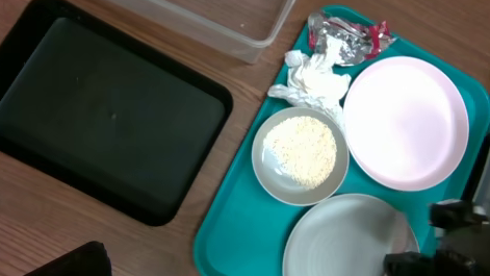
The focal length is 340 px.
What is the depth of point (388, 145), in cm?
47.2
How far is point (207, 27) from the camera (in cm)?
36.3
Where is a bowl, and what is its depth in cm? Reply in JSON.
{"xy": [284, 189], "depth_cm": 43.5}
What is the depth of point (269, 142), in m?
0.444
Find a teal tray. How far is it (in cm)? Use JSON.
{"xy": [250, 222], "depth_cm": 44.0}
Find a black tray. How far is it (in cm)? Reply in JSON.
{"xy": [80, 102], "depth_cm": 42.6}
